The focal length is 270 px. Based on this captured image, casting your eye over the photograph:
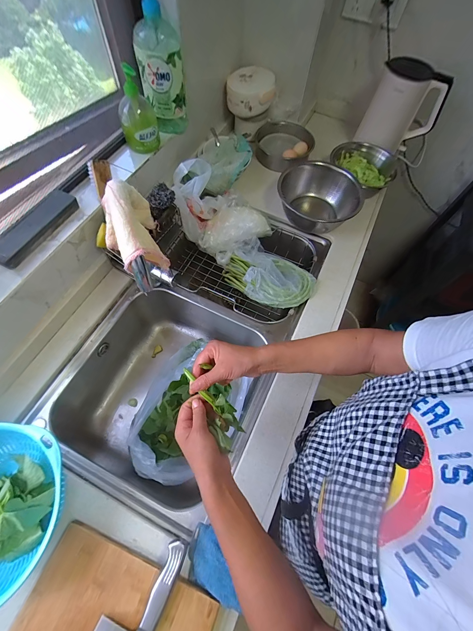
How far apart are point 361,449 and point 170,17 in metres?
0.937

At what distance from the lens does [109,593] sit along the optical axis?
42.0 cm

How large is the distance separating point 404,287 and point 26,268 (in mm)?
1683

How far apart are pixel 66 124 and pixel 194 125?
1.509ft

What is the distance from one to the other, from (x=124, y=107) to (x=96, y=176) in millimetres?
216

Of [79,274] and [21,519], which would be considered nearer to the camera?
[21,519]

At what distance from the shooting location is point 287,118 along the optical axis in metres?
1.000

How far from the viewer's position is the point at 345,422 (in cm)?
34.6

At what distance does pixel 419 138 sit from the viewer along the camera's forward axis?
3.164 ft

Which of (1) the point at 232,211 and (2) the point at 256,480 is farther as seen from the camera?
(1) the point at 232,211

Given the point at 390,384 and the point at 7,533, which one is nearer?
the point at 390,384

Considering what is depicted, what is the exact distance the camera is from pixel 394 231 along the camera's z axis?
4.677 ft

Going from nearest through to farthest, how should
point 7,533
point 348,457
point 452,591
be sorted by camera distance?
point 452,591 → point 348,457 → point 7,533

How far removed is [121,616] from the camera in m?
0.411

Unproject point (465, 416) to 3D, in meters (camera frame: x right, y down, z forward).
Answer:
(0.196, 0.086, 0.231)

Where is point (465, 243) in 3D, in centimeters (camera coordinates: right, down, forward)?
(109.8, -34.3, 129.5)

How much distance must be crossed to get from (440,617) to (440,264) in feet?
5.273

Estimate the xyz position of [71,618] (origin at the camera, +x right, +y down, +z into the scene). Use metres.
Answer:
(-0.250, 0.461, 0.410)

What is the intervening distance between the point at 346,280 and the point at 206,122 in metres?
0.747

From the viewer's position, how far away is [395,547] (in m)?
0.212

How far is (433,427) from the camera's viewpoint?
0.808 ft

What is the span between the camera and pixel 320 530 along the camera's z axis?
0.294 m

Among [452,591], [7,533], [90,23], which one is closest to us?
[452,591]
